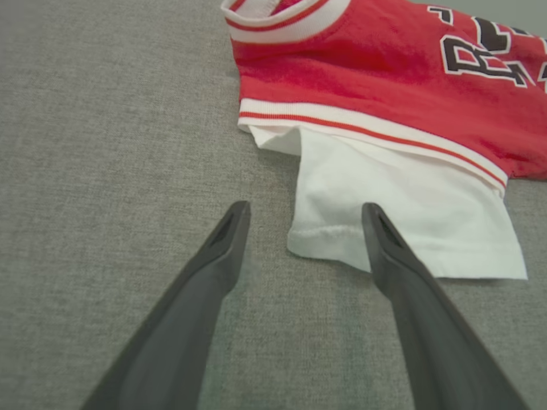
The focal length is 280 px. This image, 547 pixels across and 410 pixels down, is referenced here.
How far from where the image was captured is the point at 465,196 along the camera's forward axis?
14.0 cm

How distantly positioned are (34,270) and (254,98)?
126 mm

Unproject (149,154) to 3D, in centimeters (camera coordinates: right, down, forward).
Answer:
(-6.1, -2.5, 14.0)

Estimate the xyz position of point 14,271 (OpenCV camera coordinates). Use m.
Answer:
(-0.100, 0.026, 0.112)

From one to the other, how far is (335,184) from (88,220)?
10.5 centimetres

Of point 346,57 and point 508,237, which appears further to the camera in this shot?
point 346,57

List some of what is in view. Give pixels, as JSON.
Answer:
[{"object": "white sleeve", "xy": [400, 216]}]

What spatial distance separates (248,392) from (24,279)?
3.78 inches

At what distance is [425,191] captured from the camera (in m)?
0.14

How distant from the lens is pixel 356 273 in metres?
0.13

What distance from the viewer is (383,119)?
15.9 cm

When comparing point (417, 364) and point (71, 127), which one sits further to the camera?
point (71, 127)

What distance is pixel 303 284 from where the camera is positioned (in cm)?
12.4

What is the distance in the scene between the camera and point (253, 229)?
0.13 metres

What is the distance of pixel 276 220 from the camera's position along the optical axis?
13.4 cm

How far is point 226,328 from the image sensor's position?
0.11 meters

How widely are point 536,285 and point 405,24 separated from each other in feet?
0.57

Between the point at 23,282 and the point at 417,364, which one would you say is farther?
the point at 23,282
